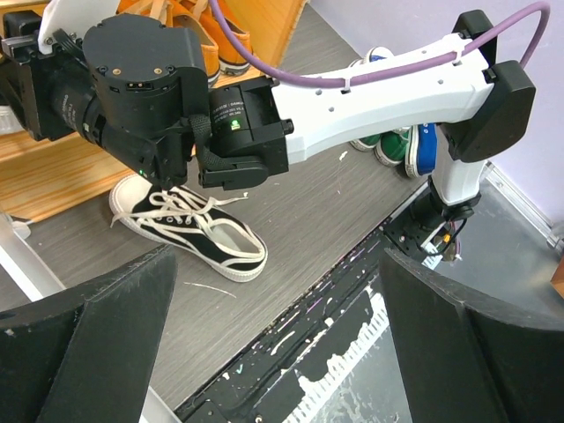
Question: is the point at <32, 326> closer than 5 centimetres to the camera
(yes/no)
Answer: No

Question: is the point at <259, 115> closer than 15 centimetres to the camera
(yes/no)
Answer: No

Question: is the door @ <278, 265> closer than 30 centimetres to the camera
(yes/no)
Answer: No

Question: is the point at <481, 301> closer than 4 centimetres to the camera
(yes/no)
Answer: No

